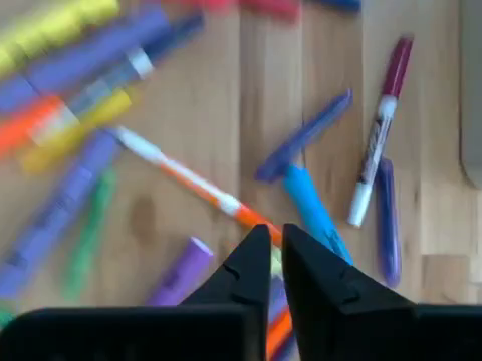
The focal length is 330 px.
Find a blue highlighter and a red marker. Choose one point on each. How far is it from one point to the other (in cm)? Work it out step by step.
Blue highlighter: at (297, 181), depth ~ 20.8 cm
Red marker: at (400, 55), depth ~ 22.3 cm
Difference in the image plane ~ 11.3 cm
Depth difference = 22.3 - 20.8 = 1.5 cm
Total distance = sqrt(difference in the image plane**2 + depth difference**2) = sqrt(11.3**2 + 1.5**2) = 11.4 cm
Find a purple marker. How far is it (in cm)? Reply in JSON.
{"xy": [7, 281], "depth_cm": 18.8}
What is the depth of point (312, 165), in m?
0.223
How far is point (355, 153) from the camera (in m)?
0.226
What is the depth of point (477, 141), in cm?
21.7
